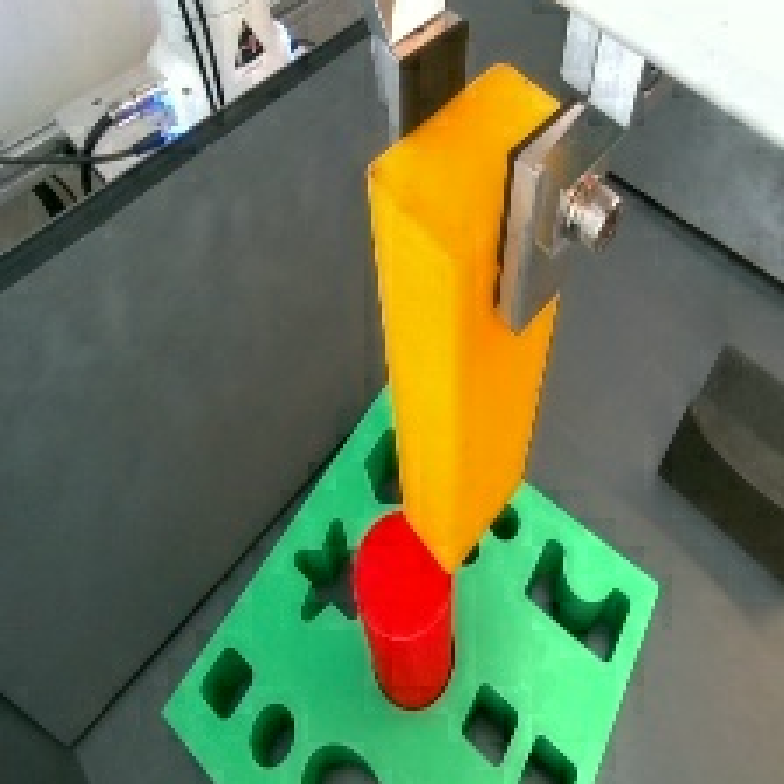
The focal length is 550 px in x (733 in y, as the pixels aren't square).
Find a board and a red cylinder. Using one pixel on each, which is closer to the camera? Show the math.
Board: at (561, 691), depth ≈ 33.6 cm
Red cylinder: at (407, 607), depth ≈ 26.0 cm
Compare the depths: 26.0 < 33.6
Closer to the camera: red cylinder
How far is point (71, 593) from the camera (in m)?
0.364
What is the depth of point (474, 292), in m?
0.139
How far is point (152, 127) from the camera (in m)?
0.627
